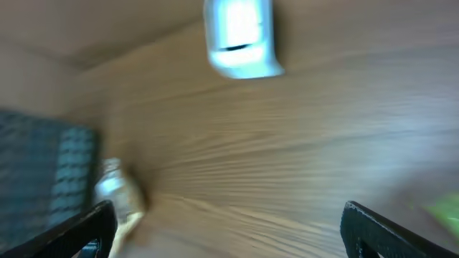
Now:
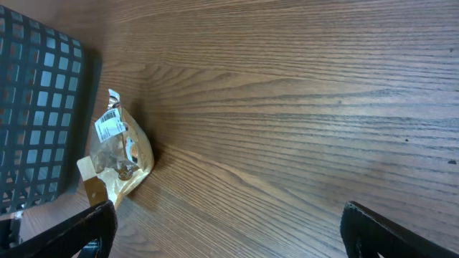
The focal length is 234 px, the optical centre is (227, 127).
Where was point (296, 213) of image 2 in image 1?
[234, 223]
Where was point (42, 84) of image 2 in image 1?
[64, 161]
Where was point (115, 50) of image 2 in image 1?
[115, 129]
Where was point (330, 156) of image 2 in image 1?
[247, 180]
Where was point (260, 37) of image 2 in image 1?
[202, 111]
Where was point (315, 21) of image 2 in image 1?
[229, 99]
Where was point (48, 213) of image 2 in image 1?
out of view
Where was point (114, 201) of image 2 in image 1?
[117, 242]
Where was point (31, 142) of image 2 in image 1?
[55, 207]
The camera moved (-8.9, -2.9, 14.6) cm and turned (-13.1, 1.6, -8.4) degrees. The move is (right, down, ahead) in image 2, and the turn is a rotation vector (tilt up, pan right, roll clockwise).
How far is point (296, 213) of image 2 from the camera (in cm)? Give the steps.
In image 1: (234, 223)
Lens distortion: small
Without the rotation = (234, 223) rotated by (13.1, -1.6, 8.4) degrees = (218, 165)
Disparity in x = 218 - 296 = -78 px
Pixels from centre = 218 - 227 = -9 px
Depth = (focal length * move right - pixels from centre * move ahead) / disparity = (234 * (-8.9) - (-9) * 14.6) / (-78) = (-2082.6 - (-131.4)) / (-78) = -1951.2 / (-78) = 25.0 cm
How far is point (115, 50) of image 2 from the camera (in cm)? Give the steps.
In image 1: (115, 129)
Lens distortion: small
Without the rotation = (115, 129) rotated by (13.1, -1.6, 8.4) degrees = (108, 57)
Disparity in x = 108 - 115 = -7 px, too small to triangulate
Estimated depth ~ 47.0 cm
